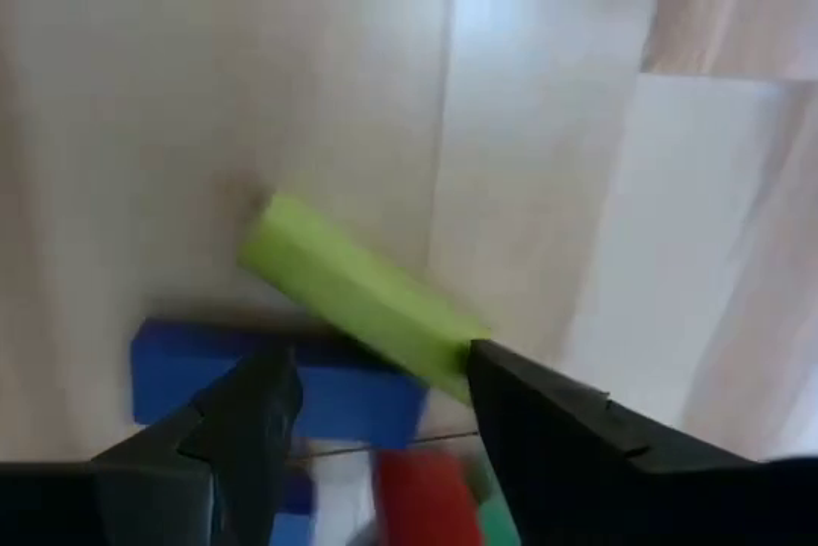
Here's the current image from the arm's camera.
**Question:** To put the yellow-green bar block seen at (356, 304) at the blue bar block seen at (358, 402), which way in the frame must it move? Select up or down.
A) down B) up
**Answer:** A

**Question:** Which way should the gripper move sideways to line up with the red block seen at (424, 493), left or right?
A) left B) right
**Answer:** B

**Question:** In the image, is the yellow-green bar block seen at (356, 304) down or up with respect to the red block seen at (424, 493)?
A) down B) up
**Answer:** B

**Question:** Would the gripper's fingertips be past the blue bar block seen at (358, 402) after a 3 cm push forward?
A) Yes B) No
**Answer:** A

